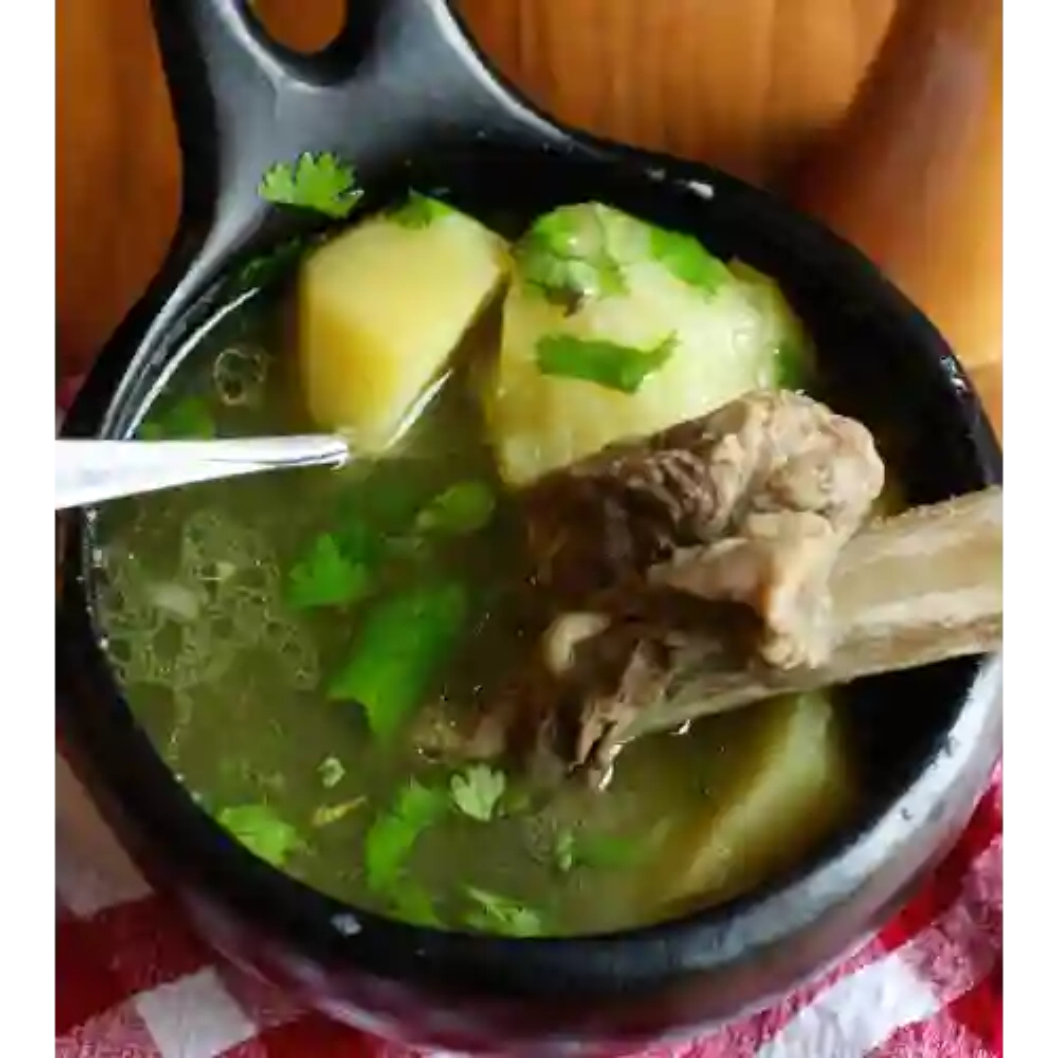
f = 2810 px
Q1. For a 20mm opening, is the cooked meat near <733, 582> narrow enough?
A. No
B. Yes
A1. A. No

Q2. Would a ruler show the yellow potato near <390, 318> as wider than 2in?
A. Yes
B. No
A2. B. No

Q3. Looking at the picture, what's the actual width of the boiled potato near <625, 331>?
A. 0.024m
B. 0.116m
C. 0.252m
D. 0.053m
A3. D. 0.053m

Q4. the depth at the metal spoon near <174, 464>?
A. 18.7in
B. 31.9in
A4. A. 18.7in

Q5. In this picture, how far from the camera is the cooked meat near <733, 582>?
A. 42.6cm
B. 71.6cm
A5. A. 42.6cm

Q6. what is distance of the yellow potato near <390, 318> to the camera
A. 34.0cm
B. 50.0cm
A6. B. 50.0cm

